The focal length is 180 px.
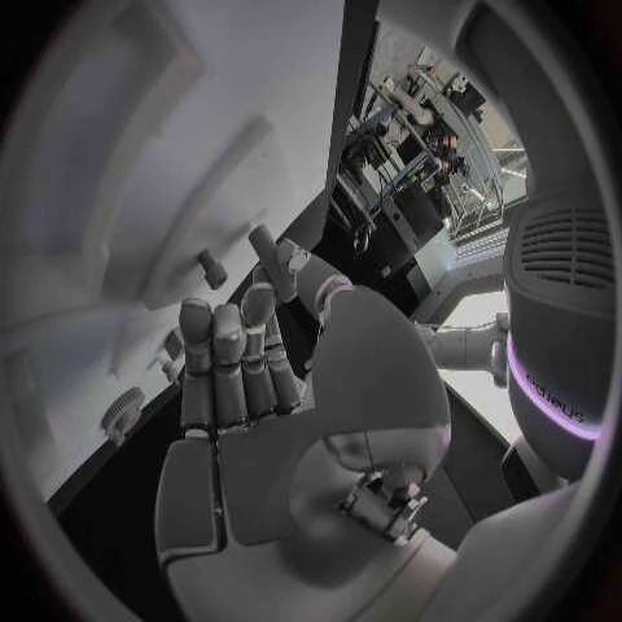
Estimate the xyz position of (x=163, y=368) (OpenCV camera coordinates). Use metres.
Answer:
(-0.156, 0.051, 0.151)

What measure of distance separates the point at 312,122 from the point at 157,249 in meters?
0.11

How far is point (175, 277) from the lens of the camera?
0.09 meters

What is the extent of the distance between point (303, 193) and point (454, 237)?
338.1 cm

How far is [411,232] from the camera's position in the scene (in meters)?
0.90

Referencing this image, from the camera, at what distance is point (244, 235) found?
135mm

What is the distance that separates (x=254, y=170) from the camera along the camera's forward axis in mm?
83

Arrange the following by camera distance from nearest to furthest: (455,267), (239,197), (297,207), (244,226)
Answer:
(239,197)
(244,226)
(297,207)
(455,267)

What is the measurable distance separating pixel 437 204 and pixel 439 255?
750 millimetres

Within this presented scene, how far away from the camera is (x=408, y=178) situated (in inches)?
36.06

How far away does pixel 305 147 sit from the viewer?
106mm

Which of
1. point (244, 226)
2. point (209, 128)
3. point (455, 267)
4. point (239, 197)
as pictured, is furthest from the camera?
point (455, 267)

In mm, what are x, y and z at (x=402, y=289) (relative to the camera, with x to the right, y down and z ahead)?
(1773, -308, 2913)

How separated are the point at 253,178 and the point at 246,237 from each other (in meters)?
0.06

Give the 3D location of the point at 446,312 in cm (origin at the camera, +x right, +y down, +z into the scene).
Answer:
(209.7, 2.8, 211.0)

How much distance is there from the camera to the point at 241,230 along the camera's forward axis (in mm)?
124

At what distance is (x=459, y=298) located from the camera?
2.03 meters

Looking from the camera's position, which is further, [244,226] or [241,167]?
[244,226]

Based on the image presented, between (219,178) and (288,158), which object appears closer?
(219,178)

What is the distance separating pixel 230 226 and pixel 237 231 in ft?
0.04

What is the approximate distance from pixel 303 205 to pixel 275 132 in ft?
0.47

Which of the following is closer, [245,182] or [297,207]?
[245,182]

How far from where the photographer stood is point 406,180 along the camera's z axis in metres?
0.92
